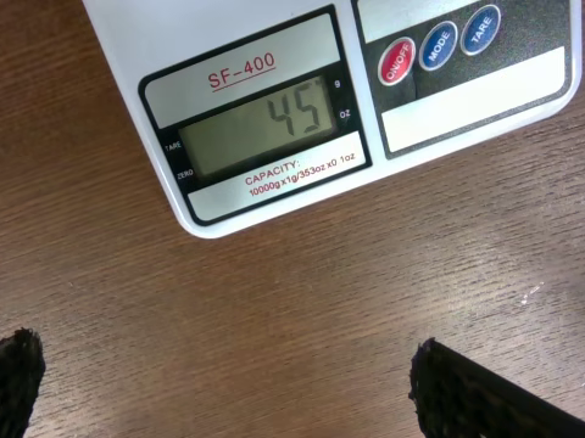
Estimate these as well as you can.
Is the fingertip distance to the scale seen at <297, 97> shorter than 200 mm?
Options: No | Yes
Yes
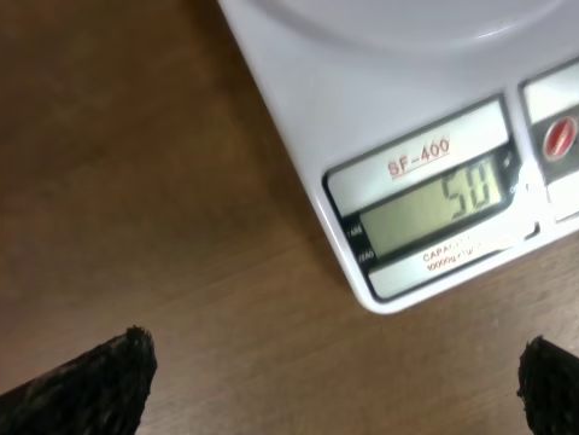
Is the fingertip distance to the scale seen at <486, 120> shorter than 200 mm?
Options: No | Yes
Yes
